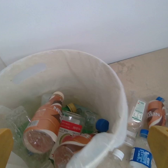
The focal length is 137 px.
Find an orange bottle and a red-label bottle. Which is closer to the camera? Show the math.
Orange bottle: pixel (42, 124), depth ≈ 24.0 cm
Red-label bottle: pixel (69, 127), depth ≈ 32.0 cm
Compare the depths: 24.0 < 32.0
Answer: orange bottle
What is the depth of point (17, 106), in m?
0.333
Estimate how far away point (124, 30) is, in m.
0.588
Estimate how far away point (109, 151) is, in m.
0.182
